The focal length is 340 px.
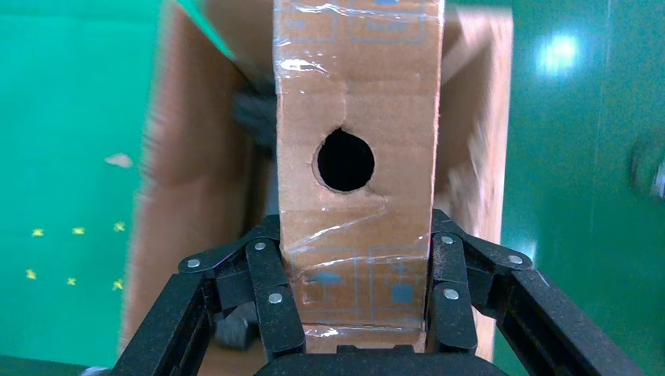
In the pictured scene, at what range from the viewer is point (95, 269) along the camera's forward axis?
0.51 metres

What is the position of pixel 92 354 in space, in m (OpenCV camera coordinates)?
(-0.367, 0.247, 0.514)

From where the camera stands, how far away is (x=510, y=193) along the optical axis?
0.50 m

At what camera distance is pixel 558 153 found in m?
0.50

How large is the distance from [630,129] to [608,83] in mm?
75

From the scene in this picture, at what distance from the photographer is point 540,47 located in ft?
1.60

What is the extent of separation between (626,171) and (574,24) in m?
0.23

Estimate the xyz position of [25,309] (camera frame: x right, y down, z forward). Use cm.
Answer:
(-47.0, 18.0, 51.6)

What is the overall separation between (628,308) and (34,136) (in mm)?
918

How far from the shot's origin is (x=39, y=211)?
0.51 metres

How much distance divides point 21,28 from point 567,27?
30.87 inches

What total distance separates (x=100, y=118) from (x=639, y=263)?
0.82 meters

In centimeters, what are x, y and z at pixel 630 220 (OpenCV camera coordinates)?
(43.7, 4.2, 50.0)

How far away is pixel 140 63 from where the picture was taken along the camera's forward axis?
1.610 feet

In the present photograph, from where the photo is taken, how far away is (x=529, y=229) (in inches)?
19.73

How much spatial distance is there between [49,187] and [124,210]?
11.9 centimetres

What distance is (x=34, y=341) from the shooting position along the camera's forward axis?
0.52 meters

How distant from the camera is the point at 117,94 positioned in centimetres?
49.3
